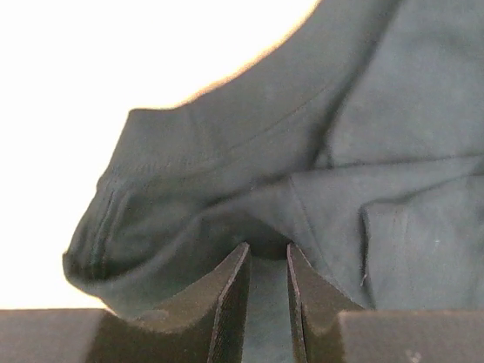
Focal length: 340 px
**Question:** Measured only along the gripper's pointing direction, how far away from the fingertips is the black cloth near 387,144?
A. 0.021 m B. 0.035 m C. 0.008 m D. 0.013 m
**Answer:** B

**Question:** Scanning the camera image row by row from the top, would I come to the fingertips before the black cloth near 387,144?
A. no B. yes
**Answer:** A

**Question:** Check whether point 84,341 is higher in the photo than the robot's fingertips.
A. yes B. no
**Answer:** B

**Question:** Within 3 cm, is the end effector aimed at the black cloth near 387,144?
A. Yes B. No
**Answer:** B

